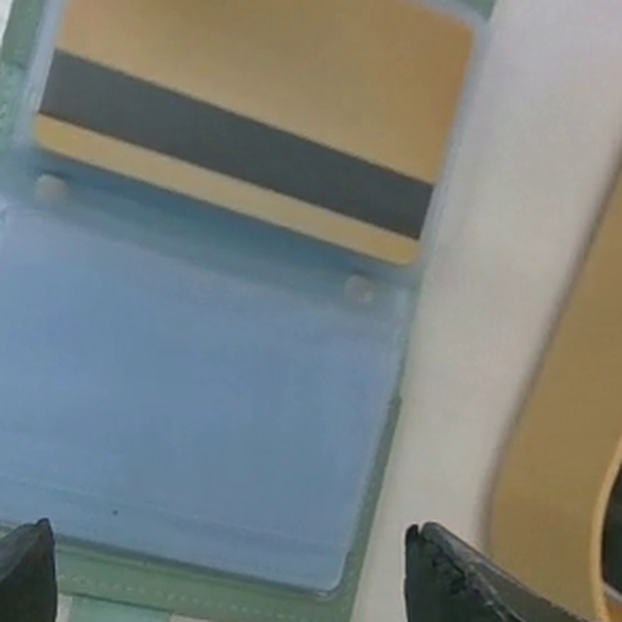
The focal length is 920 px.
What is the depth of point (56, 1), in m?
0.176
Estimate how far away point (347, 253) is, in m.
0.203
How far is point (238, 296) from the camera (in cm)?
19.8
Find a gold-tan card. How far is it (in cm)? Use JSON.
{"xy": [257, 77], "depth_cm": 18.7}
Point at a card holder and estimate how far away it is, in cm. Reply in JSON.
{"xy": [158, 406], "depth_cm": 19.4}
